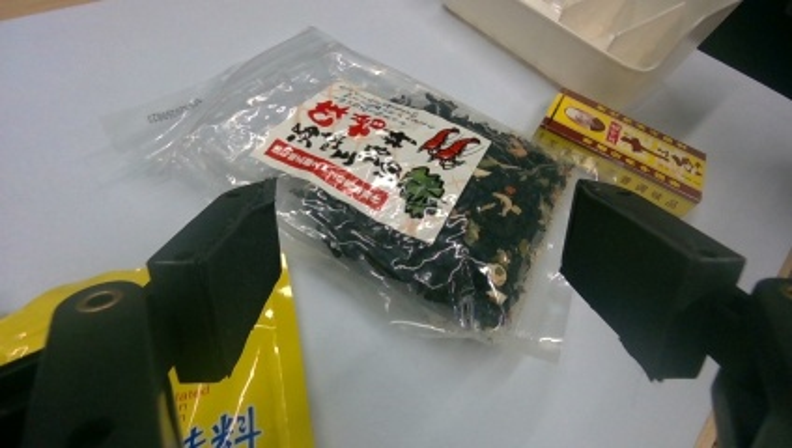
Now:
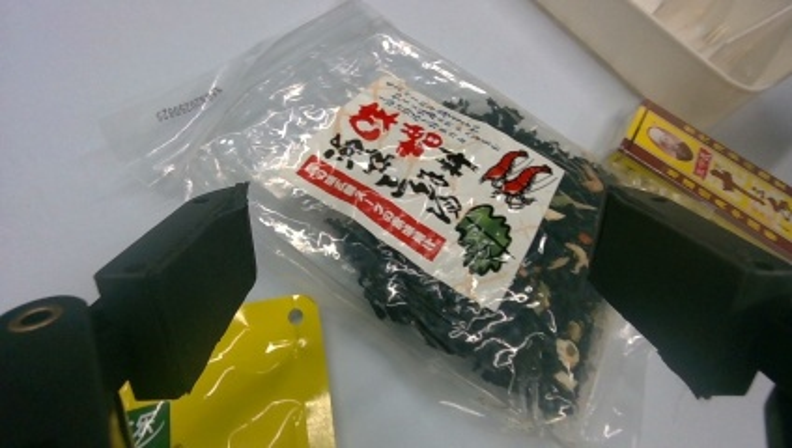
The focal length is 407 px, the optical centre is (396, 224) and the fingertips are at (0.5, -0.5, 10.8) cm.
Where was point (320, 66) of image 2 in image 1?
[283, 77]
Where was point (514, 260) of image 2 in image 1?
[447, 205]
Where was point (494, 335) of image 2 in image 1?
[431, 262]
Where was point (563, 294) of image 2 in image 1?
[491, 229]
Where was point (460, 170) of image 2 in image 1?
[401, 144]
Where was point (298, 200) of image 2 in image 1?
[266, 172]
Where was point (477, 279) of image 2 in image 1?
[416, 221]
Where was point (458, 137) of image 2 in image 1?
[399, 121]
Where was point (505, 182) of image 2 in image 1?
[439, 150]
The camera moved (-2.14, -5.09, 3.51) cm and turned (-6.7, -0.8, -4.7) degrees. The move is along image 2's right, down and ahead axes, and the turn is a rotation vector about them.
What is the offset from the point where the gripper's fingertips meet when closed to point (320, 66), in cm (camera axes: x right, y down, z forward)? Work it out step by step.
Match in image 1: (283, 77)
Lens distortion: small
With the camera's turn undone = (283, 77) rotated by (6.7, 0.8, 4.7) degrees = (298, 12)
Shift in y = 12 − 66 = -54 px
Pixels from centre = 12 − 224 = -212 px
Depth = (focal length × move down − pixels from centre × move ahead) / shift = (407 × (-5.09) − (-212) × 3.51) / (-54) = (-2071.63 − (-744.12)) / (-54) = -1327.51 / (-54) = 24.6 cm
Right of the camera = (x − centre x) × depth / focal length = (320 − 396) × 24.6 / 407 = -4.6 cm
Down from the camera = (y − centre y) × depth / focal length = (66 − 224) × 24.6 / 407 = -9.5 cm
Offset = (right, down, depth) − fingertips = (-4.6, -9.5, 24.6) − (0.5, -0.5, 10.8) = (-5.1, -9.0, 13.8) cm
Between the fingers? no
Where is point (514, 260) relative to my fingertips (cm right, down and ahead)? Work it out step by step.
Match in image 1: (447, 205)
Lens distortion: small
With the camera's turn undone = (447, 205) rotated by (6.7, 0.8, 4.7) degrees = (457, 161)
Shift in y = 161 − 260 = -99 px
Pixels from centre = 161 − 224 = -63 px
Depth = (focal length × move down − pixels from centre × move ahead) / shift = (407 × (-5.09) − (-63) × 3.51) / (-99) = (-2071.63 − (-221.13)) / (-99) = -1850.5 / (-99) = 18.7 cm
Right of the camera = (x − centre x) × depth / focal length = (514 − 396) × 18.7 / 407 = 5.4 cm
Down from the camera = (y − centre y) × depth / focal length = (260 − 224) × 18.7 / 407 = 1.7 cm
Offset = (right, down, depth) − fingertips = (5.4, 1.7, 18.7) − (0.5, -0.5, 10.8) = (4.9, 2.2, 7.9) cm
Between the fingers? no
